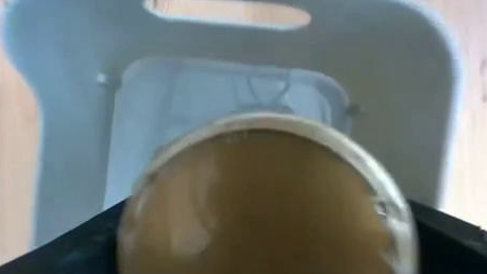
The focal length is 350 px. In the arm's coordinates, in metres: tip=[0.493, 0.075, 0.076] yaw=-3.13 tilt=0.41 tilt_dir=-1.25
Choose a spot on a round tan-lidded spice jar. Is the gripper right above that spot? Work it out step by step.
Round tan-lidded spice jar: at (268, 227)
Going straight down, the gripper lands at: (257, 206)
Error right in the image ≈ 0.004 m
Error up in the image ≈ 0.002 m
Image right, in the arm's axes = (cos(yaw), sin(yaw)) = (cos(-3.13), sin(-3.13)) = (-1.000, -0.012)
Image up, in the arm's axes = (-sin(yaw), cos(yaw)) = (0.012, -1.000)
Move = error right · image right + error up · image up = 0.004 · (-1.000, -0.012) + 0.002 · (0.012, -1.000) = (-0.004, -0.002) m
Target = tip + move = (0.493, 0.075) + (-0.004, -0.002) = (0.489, 0.073) m
Length of the move = √((-0.004)² + (-0.002)²) = 0.004 m
Lined up (within 0.02 m)? 0.004 < 0.02, so yes
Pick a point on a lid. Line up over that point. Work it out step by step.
Lid: at (150, 222)
Going straight down, the gripper lands at: (257, 206)
Error right in the image ≈ -0.020 m
Error up in the image ≈ 0.002 m
Image right, in the arm's axes = (cos(yaw), sin(yaw)) = (cos(-3.13), sin(-3.13)) = (-1.000, -0.012)
Image up, in the arm's axes = (-sin(yaw), cos(yaw)) = (0.012, -1.000)
Move = error right · image right + error up · image up = -0.020 · (-1.000, -0.012) + 0.002 · (0.012, -1.000) = (0.020, -0.002) m
Target = tip + move = (0.493, 0.075) + (0.020, -0.002) = (0.513, 0.073) m
Length of the move = √(0.020² + (-0.002)²) = 0.02010 m
Lined up before the move (within 0.02 m)? 0.02010 ≥ 0.02, so no
